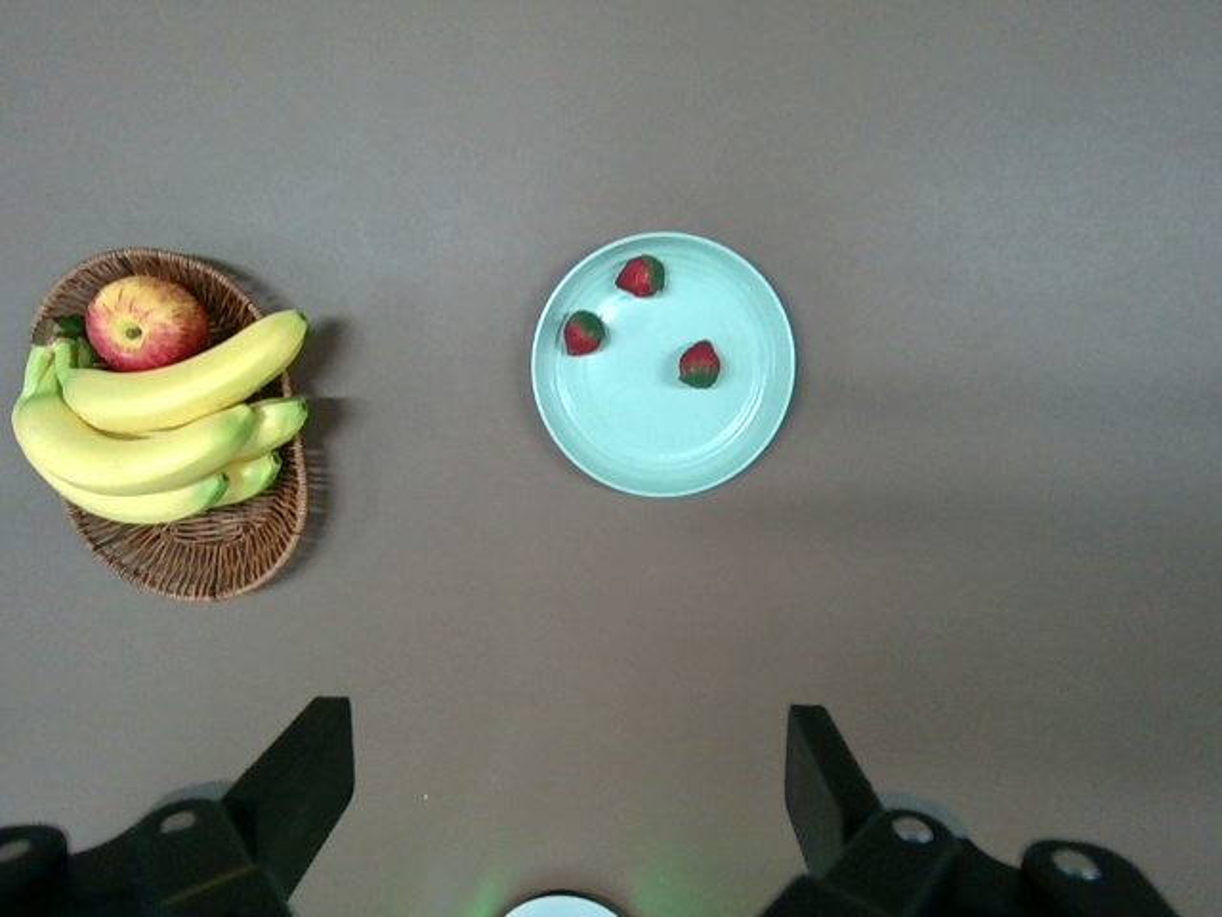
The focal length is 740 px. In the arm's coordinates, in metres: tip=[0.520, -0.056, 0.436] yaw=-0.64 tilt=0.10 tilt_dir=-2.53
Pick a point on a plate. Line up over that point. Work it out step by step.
Plate: pixel (646, 434)
Spot straight below the gripper: (620, 446)
Offset right in the picture ≈ 0.020 m
Offset up in the picture ≈ 0.009 m
Picture right, in the arm's axes = (cos(yaw), sin(yaw)) = (cos(-0.64), sin(-0.64)) = (0.802, -0.597)
Picture up, in the arm's axes = (-sin(yaw), cos(yaw)) = (0.597, 0.802)
Move = offset right * picture right + offset up * picture up = 0.020 * (0.802, -0.597) + 0.009 * (0.597, 0.802) = (0.021, -0.005) m
Goal = tip + move = (0.520, -0.056) + (0.021, -0.005) = (0.541, -0.061) m
Length of the move = sqrt(0.021^2 + (-0.005)^2) = 0.022 m
Already lined up (within 0.02 m)? 0.022 >= 0.02, so no
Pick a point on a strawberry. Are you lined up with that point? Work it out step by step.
Strawberry: pixel (642, 276)
Spot straight below the gripper: (620, 446)
Offset right in the picture ≈ 0.019 m
Offset up in the picture ≈ 0.128 m
Picture right, in the arm's axes = (cos(yaw), sin(yaw)) = (cos(-0.64), sin(-0.64)) = (0.802, -0.597)
Picture up, in the arm's axes = (-sin(yaw), cos(yaw)) = (0.597, 0.802)
Move = offset right * picture right + offset up * picture up = 0.019 * (0.802, -0.597) + 0.128 * (0.597, 0.802) = (0.092, 0.091) m
Goal = tip + move = (0.520, -0.056) + (0.092, 0.091) = (0.612, 0.035) m
Length of the move = sqrt(0.092^2 + 0.091^2) = 0.129 m
Lined up (within 0.02 m)? 0.129 >= 0.02, so no
